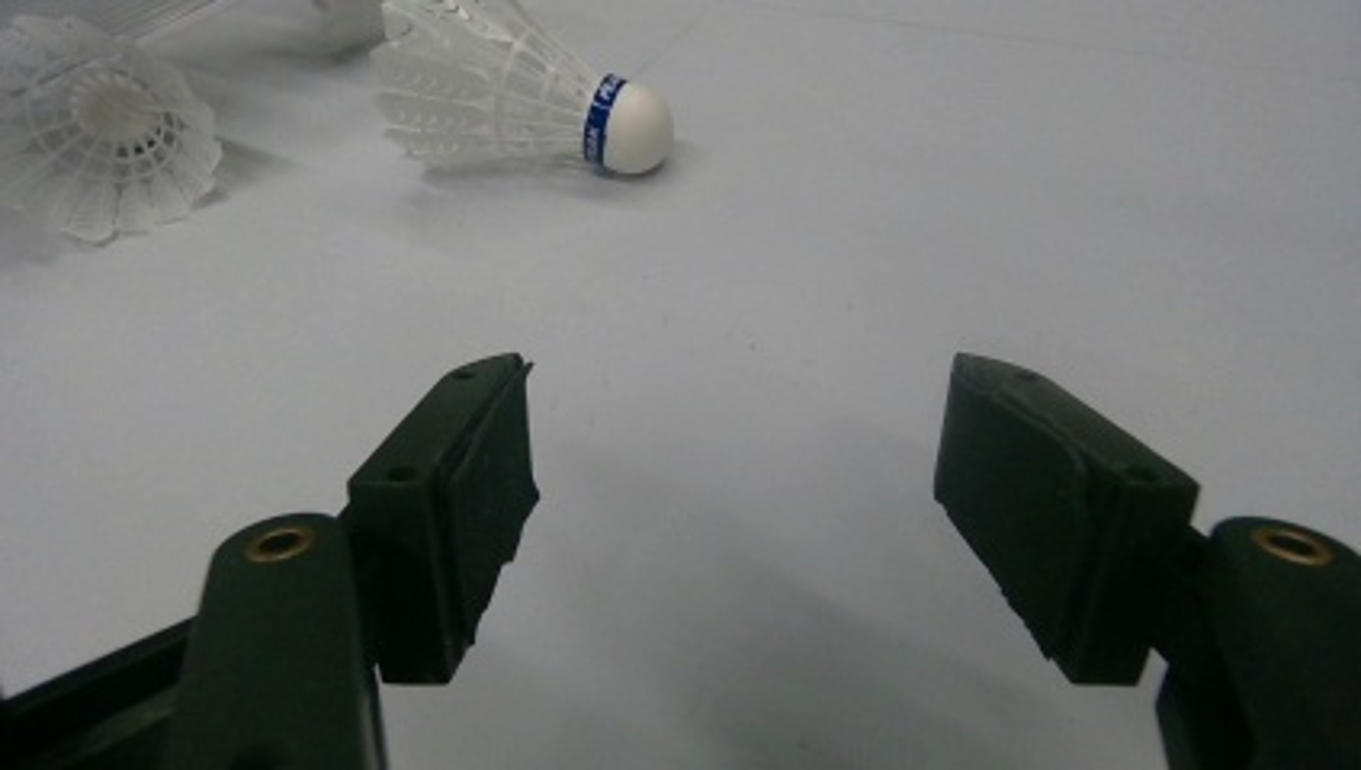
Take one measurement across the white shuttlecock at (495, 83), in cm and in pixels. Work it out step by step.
True size: about 7.2 cm
Edges: (379, 79), (642, 89)
Size in pixels = sqrt((642 - 379)^2 + (89 - 79)^2) = 263 px
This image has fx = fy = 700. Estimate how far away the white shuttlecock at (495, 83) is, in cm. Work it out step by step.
Distance from the camera = focal length * true size / size in pixels = 700 * 7.2 / 263 = 19.2 cm
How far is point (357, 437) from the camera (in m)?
0.159
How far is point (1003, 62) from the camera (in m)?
0.238
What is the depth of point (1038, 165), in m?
0.200
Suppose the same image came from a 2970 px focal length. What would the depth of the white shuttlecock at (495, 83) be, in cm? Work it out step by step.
Distance from the camera = focal length * true size / size in pixels = 2970 * 7.2 / 263 = 81.3 cm
